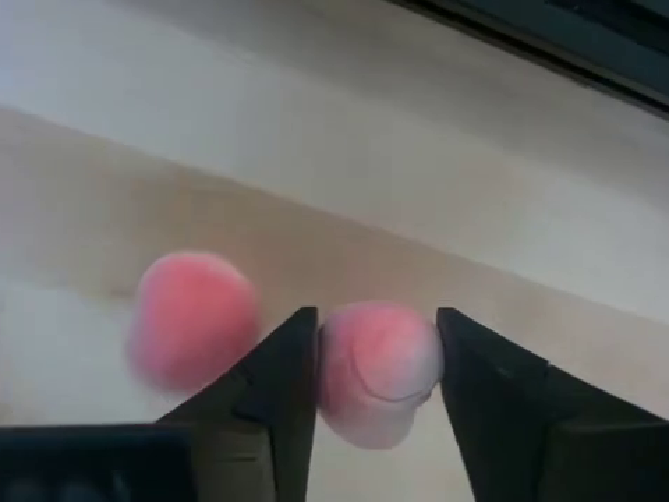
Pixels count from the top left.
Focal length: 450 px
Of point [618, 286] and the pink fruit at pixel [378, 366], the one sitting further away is point [618, 286].
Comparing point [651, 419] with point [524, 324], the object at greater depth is point [524, 324].
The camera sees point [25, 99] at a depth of 4 inches.
